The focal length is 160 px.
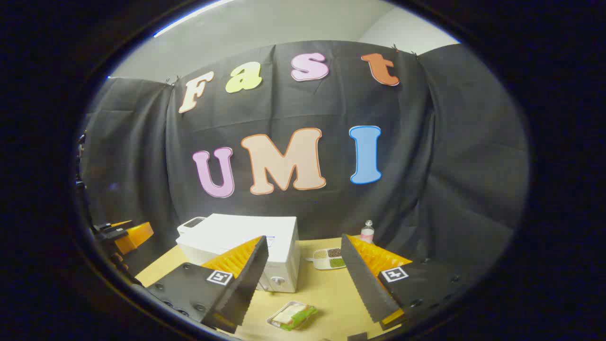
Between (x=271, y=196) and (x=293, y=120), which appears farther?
(x=271, y=196)

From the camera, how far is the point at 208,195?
0.727 metres

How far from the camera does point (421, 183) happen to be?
68.7 cm

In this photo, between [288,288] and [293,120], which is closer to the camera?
[288,288]

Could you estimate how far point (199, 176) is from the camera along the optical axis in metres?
0.703

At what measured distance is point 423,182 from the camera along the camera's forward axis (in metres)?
0.686

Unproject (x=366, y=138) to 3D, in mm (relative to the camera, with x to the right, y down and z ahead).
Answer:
(288, -188, 642)

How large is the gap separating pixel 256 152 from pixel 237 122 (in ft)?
0.640

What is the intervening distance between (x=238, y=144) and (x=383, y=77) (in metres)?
0.865

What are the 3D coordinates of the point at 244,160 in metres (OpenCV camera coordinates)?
(-0.279, -0.074, 0.679)

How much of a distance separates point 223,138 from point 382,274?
78.7 cm

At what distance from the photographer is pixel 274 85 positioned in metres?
0.600

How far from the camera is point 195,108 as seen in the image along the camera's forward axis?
2.004ft

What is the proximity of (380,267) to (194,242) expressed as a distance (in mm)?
581

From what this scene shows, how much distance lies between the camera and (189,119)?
24.53 inches

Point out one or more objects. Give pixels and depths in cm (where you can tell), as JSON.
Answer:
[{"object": "table", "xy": [326, 289]}, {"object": "bottle", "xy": [367, 232], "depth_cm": 59.5}, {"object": "microwave oven", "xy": [279, 235], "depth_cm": 47.8}]

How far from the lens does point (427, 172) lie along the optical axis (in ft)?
2.194

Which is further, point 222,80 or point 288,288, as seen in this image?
point 222,80
